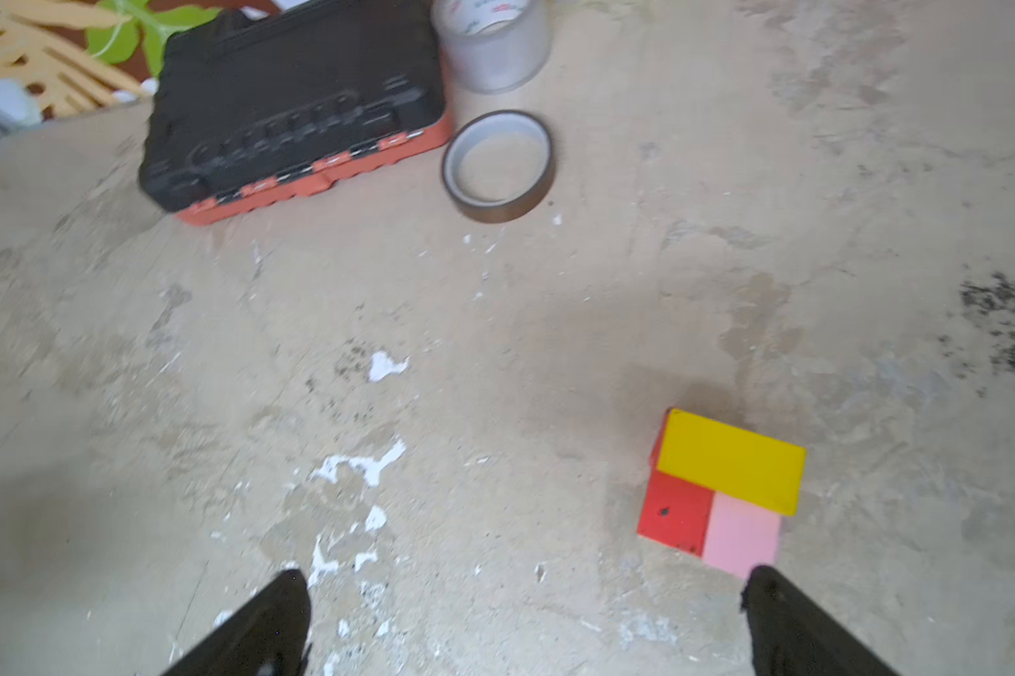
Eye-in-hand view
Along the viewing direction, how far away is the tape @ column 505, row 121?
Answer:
Somewhere near 35.9 centimetres.
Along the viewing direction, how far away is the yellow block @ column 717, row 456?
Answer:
Somewhere near 20.2 centimetres.
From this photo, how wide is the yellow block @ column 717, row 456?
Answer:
I'd estimate 2.8 centimetres.
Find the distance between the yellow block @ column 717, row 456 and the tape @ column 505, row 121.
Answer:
Just about 28.9 centimetres.
